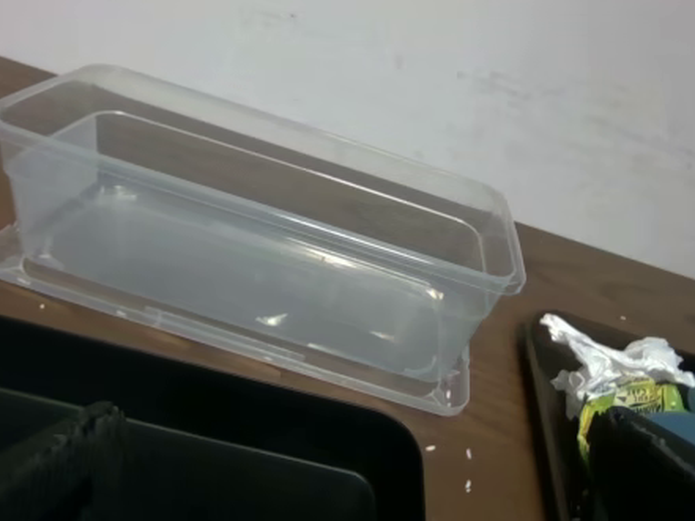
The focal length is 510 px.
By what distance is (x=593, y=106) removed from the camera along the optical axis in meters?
0.545

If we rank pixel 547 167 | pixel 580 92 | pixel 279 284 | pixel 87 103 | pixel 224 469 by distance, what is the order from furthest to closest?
pixel 547 167, pixel 580 92, pixel 87 103, pixel 279 284, pixel 224 469

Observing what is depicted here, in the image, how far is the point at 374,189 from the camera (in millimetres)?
392

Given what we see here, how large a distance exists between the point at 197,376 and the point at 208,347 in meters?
0.070

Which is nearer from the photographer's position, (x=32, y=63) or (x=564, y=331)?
(x=564, y=331)

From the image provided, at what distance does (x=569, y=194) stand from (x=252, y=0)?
418mm

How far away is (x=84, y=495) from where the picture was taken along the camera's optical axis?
0.282ft

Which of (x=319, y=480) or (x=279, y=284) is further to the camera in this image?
(x=279, y=284)

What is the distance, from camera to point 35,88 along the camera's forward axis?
12.42 inches

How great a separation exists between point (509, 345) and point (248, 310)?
213 millimetres

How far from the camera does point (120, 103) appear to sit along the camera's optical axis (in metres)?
0.385

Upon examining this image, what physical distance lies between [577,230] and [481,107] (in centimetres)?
19.9

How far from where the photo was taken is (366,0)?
1.704 ft

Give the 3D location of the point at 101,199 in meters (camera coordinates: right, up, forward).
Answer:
(-0.141, 0.035, 0.296)

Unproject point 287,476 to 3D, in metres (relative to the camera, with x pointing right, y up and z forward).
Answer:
(-0.030, -0.110, 0.262)

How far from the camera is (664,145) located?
1.831 ft

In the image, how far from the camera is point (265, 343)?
1.098 ft

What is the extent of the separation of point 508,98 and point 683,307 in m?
0.302

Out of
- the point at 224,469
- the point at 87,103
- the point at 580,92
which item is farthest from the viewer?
the point at 580,92

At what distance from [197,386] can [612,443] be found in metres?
0.209

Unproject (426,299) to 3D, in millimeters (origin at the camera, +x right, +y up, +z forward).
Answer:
(46, -23, 299)

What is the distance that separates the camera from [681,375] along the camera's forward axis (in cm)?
37.7
